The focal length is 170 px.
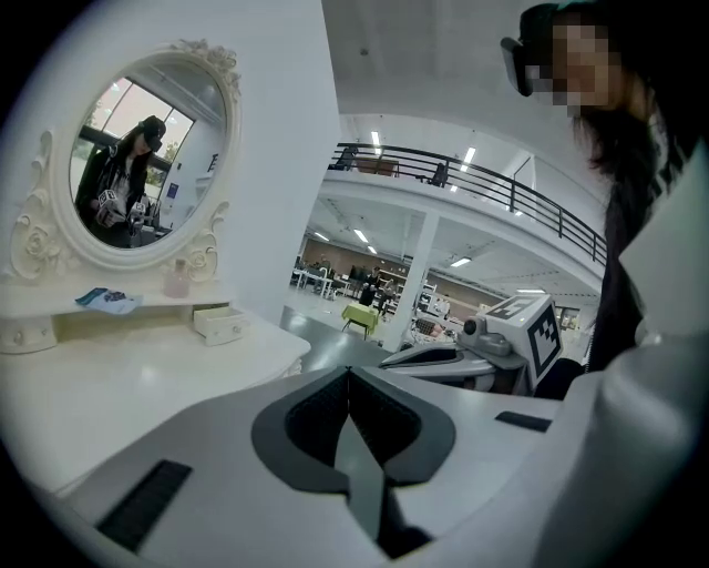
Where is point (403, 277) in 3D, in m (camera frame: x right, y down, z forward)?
(1.503, -0.175, 4.787)

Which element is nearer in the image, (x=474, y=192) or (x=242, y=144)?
(x=242, y=144)

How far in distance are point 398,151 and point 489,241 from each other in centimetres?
257.5

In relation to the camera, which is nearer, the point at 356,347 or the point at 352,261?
the point at 356,347

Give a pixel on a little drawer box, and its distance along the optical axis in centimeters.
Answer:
(219, 325), 37.8 centimeters

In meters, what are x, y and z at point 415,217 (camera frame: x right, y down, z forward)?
(1.228, -1.277, 3.007)

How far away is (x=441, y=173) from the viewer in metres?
2.65

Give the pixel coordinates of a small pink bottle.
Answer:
(178,279)

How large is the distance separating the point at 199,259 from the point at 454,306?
5.58m

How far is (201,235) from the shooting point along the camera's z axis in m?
0.43

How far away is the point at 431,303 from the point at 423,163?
12.344 ft

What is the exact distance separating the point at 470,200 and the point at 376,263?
3108 mm

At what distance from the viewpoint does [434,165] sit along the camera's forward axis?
9.191 feet

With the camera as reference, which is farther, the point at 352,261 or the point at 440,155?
the point at 352,261

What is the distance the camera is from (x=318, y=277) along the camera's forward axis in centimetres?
529.2

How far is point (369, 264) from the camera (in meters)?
5.07

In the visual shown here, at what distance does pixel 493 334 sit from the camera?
13.9cm

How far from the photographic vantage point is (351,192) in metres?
2.84

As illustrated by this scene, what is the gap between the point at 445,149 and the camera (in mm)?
3610
